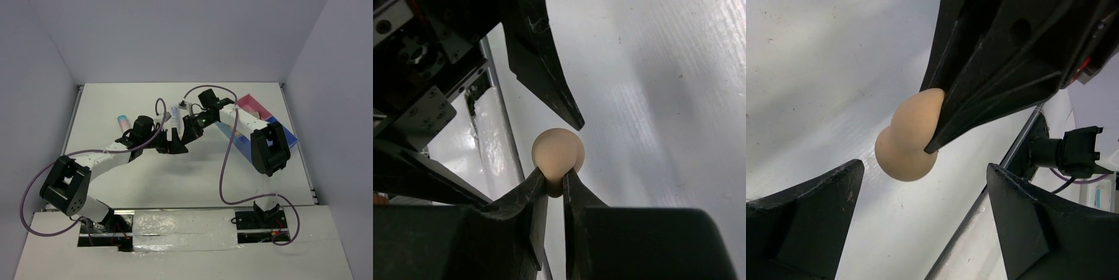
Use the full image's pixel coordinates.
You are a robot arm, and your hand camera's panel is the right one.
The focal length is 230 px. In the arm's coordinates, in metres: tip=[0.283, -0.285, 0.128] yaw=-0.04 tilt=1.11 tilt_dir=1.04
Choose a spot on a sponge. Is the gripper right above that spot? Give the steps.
Sponge: at (906, 146)
Going straight down, the gripper lands at: (849, 160)
Error right in the picture ≈ -0.032 m, after correcting for the viewing angle (in raw pixels, the point is right of the landing spot)
Error up in the picture ≈ 0.014 m
Picture right, in the arm's axes = (cos(yaw), sin(yaw)) = (cos(-0.04), sin(-0.04)) = (0.999, -0.040)
Picture up, in the arm's axes = (-sin(yaw), cos(yaw)) = (0.040, 0.999)
Move = error right × picture right + error up × picture up = -0.032 × (0.999, -0.040) + 0.014 × (0.040, 0.999) = (-0.031, 0.015) m
New position = tip + move = (0.283, -0.285) + (-0.031, 0.015) = (0.252, -0.270) m
Distance to move = √((-0.031)² + 0.015²) = 0.034 m
Lined up (within 0.02 m)? 0.034 ≥ 0.02, so no
